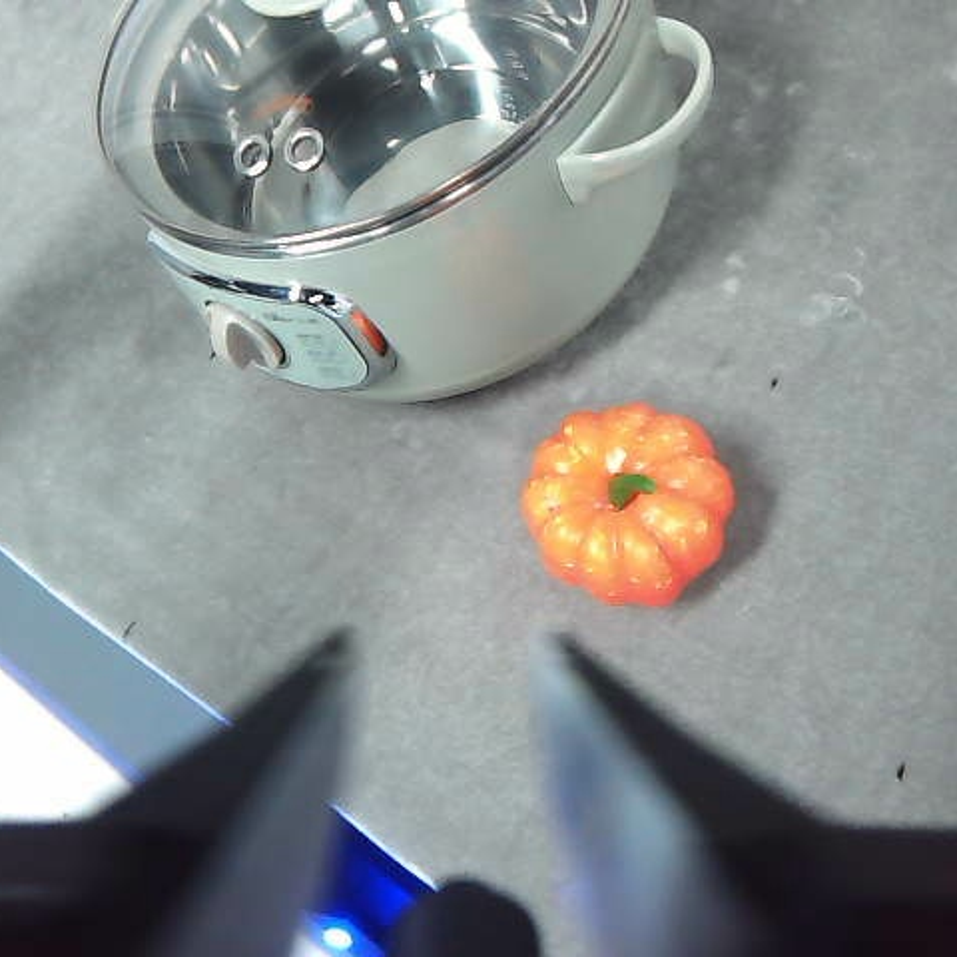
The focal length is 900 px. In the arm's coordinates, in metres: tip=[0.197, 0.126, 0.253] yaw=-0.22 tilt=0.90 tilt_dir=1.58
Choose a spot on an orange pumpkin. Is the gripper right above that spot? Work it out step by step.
Orange pumpkin: at (629, 493)
Going straight down, the gripper lands at: (621, 840)
Offset right in the image: about 0.019 m
Offset up in the image: about 0.118 m
Image right, in the arm's axes = (cos(yaw), sin(yaw)) = (cos(-0.22), sin(-0.22)) = (0.976, -0.218)
Image up, in the arm's axes = (-sin(yaw), cos(yaw)) = (0.218, 0.976)
Move = offset right * image right + offset up * image up = 0.019 * (0.976, -0.218) + 0.118 * (0.218, 0.976) = (0.044, 0.111) m
New position = tip + move = (0.197, 0.126) + (0.044, 0.111) = (0.241, 0.237) m
Length of the move = sqrt(0.044^2 + 0.111^2) = 0.119 m
Lined up (within 0.02 m)? 0.119 >= 0.02, so no
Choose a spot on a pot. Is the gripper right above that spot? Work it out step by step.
Pot: at (389, 224)
Going straight down, the gripper lands at: (621, 840)
Offset right in the image: about -0.052 m
Offset up in the image: about 0.191 m
Image right, in the arm's axes = (cos(yaw), sin(yaw)) = (cos(-0.22), sin(-0.22)) = (0.976, -0.218)
Image up, in the arm's axes = (-sin(yaw), cos(yaw)) = (0.218, 0.976)
Move = offset right * image right + offset up * image up = -0.052 * (0.976, -0.218) + 0.191 * (0.218, 0.976) = (-0.009, 0.198) m
New position = tip + move = (0.197, 0.126) + (-0.009, 0.198) = (0.188, 0.324) m
Length of the move = sqrt((-0.009)^2 + 0.198^2) = 0.198 m
Lined up (within 0.02 m)? 0.198 >= 0.02, so no
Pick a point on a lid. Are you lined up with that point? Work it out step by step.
Lid: at (276, 130)
Going straight down, the gripper lands at: (621, 840)
Offset right in the image: about -0.149 m
Offset up in the image: about 0.354 m
Image right, in the arm's axes = (cos(yaw), sin(yaw)) = (cos(-0.22), sin(-0.22)) = (0.976, -0.218)
Image up, in the arm's axes = (-sin(yaw), cos(yaw)) = (0.218, 0.976)
Move = offset right * image right + offset up * image up = -0.149 * (0.976, -0.218) + 0.354 * (0.218, 0.976) = (-0.068, 0.378) m
New position = tip + move = (0.197, 0.126) + (-0.068, 0.378) = (0.129, 0.504) m
Length of the move = sqrt((-0.068)^2 + 0.378^2) = 0.384 m
Lined up (within 0.02 m)? 0.384 >= 0.02, so no
